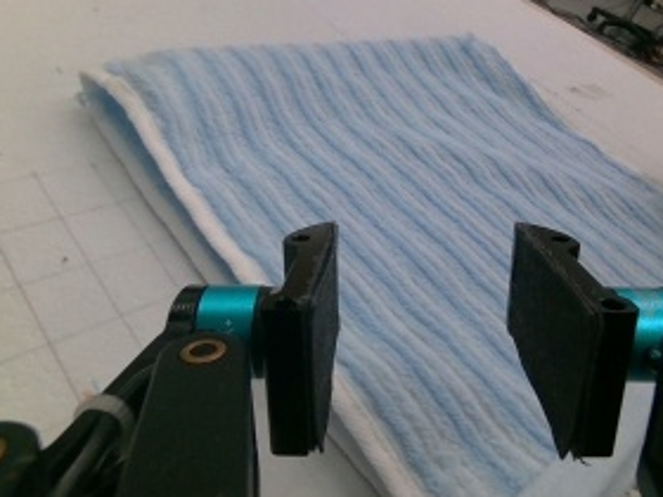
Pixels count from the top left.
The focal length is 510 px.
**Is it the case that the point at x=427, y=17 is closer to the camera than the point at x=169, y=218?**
no

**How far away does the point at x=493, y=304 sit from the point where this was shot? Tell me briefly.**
Somewhere near 19.7 centimetres.

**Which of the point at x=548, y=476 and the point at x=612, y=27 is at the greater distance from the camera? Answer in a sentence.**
The point at x=612, y=27 sits farther back.

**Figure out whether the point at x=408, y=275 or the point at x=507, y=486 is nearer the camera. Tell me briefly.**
The point at x=507, y=486, I think.

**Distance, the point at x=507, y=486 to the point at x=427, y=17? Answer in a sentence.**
I'd say 41.2 centimetres.

